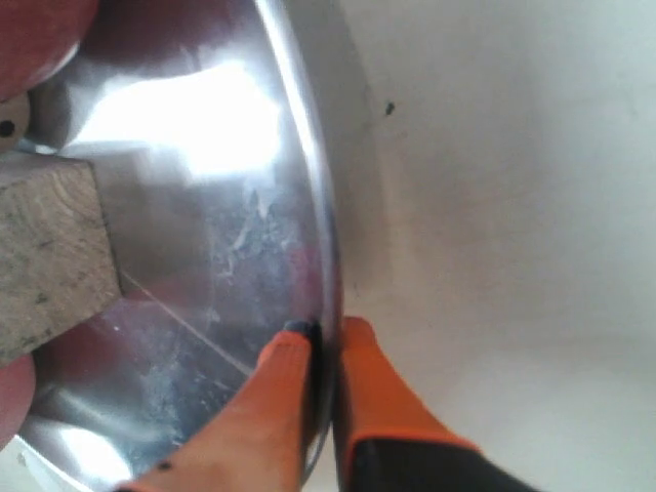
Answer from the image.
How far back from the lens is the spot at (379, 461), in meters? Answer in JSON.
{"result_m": 0.065}
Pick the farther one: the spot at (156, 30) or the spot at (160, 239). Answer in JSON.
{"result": "spot at (160, 239)"}
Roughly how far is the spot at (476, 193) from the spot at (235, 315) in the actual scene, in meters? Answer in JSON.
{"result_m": 0.072}
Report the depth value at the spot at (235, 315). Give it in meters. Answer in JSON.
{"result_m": 0.140}
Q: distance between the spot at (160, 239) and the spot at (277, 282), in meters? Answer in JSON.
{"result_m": 0.041}
